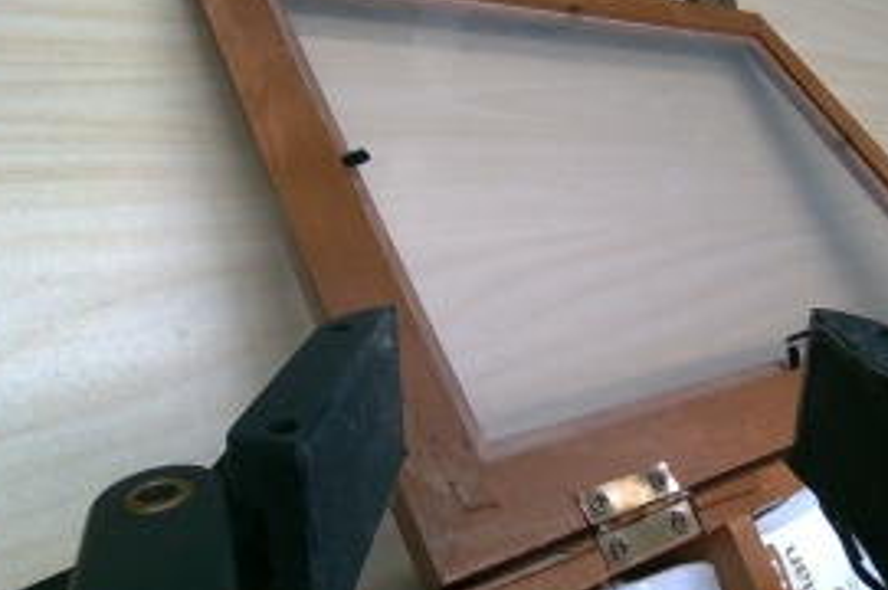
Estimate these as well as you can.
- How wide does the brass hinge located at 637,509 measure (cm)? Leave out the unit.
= 1.5
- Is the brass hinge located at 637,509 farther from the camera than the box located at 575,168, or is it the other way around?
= box
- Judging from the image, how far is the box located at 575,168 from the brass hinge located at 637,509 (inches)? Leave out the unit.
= 5.6
